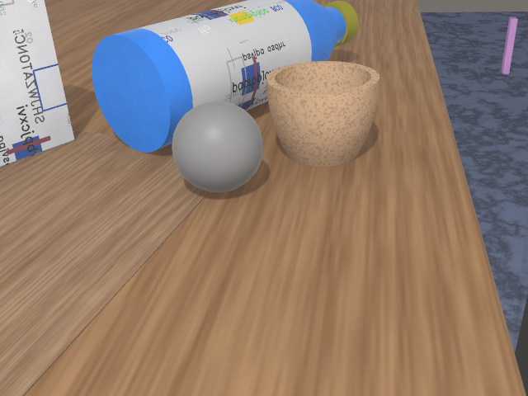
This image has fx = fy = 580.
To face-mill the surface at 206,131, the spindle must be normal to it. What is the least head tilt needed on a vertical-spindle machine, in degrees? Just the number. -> 49
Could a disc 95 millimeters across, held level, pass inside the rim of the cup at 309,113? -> No.
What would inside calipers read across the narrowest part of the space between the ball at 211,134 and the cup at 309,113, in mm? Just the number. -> 15
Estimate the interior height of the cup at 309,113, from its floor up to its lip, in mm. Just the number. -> 36
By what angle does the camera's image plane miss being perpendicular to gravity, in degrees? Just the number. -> 61
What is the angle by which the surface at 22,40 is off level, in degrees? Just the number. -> 90
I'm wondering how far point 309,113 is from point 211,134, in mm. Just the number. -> 49
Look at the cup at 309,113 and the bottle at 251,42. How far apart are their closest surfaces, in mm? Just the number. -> 22
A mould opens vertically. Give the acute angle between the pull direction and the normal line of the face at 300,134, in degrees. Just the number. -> 77
